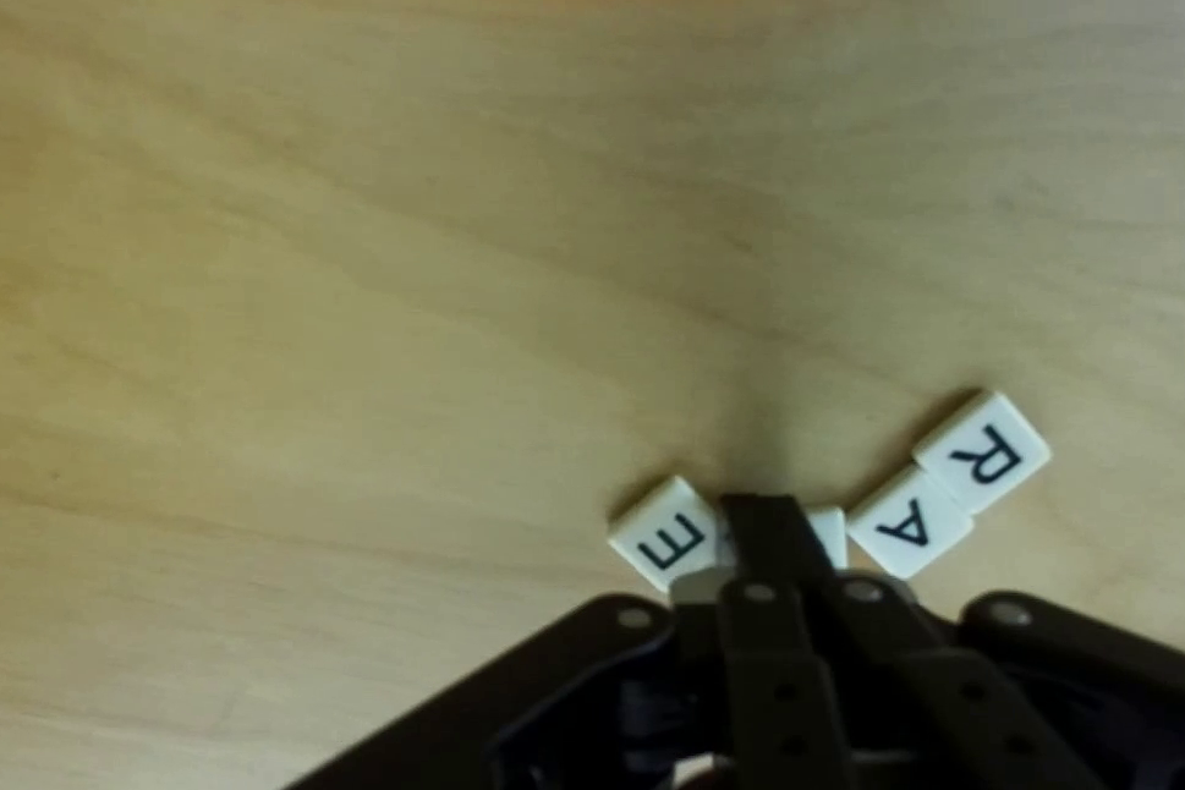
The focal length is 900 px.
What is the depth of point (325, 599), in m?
0.180
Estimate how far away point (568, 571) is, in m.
0.179
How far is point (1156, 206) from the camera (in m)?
0.149
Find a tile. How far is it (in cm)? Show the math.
Location: (985, 453)
Endpoints: (944, 484), (1025, 419)
Apparent size = √((1025 - 944)² + (484 - 419)²) = 104 px
Real size ≈ 1.8 cm
Depth = focal length × real size / apparent size = 900 × 1.8 / 104 = 15.6 cm
